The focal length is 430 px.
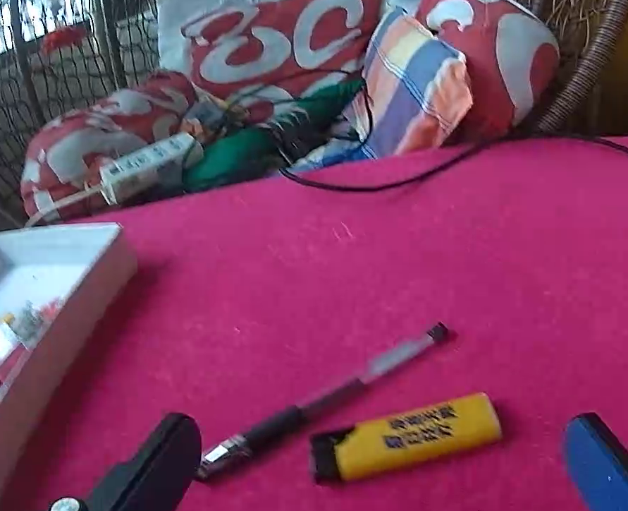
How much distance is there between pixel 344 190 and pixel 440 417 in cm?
20.9

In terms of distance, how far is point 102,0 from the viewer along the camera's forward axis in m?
0.70

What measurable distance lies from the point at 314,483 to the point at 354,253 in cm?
15.4

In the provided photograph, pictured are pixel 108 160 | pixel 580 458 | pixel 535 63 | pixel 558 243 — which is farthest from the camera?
pixel 108 160

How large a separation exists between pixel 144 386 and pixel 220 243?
0.13 m

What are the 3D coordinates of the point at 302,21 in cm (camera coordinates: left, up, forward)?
(3.4, 41.9, 70.3)

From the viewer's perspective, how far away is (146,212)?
1.367 feet

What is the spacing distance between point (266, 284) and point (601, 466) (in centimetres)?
22.9

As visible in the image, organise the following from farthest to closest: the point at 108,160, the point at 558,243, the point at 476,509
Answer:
1. the point at 108,160
2. the point at 558,243
3. the point at 476,509

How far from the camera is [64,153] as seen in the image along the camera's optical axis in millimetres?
481

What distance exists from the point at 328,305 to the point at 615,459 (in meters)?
0.19

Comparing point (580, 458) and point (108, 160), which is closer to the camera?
point (580, 458)

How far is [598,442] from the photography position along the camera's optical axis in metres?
0.08

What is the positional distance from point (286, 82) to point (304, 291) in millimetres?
552

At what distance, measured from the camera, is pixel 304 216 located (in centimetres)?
33.4

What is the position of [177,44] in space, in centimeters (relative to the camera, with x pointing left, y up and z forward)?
(28.1, 41.5, 76.2)

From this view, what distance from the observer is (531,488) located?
13.7cm

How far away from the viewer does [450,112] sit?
1.130 feet

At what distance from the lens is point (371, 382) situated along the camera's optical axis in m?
0.20

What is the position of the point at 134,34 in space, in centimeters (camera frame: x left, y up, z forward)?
(39.3, 46.4, 77.7)

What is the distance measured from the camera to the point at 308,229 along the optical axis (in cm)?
31.8

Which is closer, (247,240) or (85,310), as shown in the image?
(85,310)
